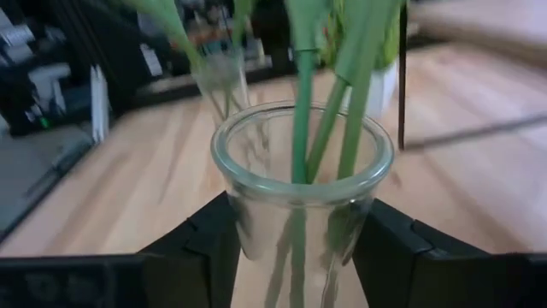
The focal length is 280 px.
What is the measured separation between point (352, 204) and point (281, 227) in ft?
0.062

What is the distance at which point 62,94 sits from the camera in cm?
68.3

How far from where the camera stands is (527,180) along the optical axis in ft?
0.793

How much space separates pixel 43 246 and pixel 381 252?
0.372m

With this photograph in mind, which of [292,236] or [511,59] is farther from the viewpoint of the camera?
[511,59]

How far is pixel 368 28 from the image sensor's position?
71 millimetres

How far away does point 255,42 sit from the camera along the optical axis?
0.591 m

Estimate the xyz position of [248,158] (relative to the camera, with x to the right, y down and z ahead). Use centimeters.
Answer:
(-0.8, 0.3, 10.0)

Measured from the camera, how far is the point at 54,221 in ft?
1.110

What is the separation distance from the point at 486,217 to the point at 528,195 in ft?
0.149

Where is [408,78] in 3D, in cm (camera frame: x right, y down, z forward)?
(22.9, -12.2, 46.1)

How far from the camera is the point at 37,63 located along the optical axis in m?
0.667

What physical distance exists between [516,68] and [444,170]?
0.279 metres

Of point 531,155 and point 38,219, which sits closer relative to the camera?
point 531,155

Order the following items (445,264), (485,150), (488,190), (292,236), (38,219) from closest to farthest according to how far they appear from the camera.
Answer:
(445,264) → (292,236) → (488,190) → (485,150) → (38,219)

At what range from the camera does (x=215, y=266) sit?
68mm

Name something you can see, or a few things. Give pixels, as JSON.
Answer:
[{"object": "glass vase", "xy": [302, 184]}]

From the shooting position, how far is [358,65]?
0.241ft
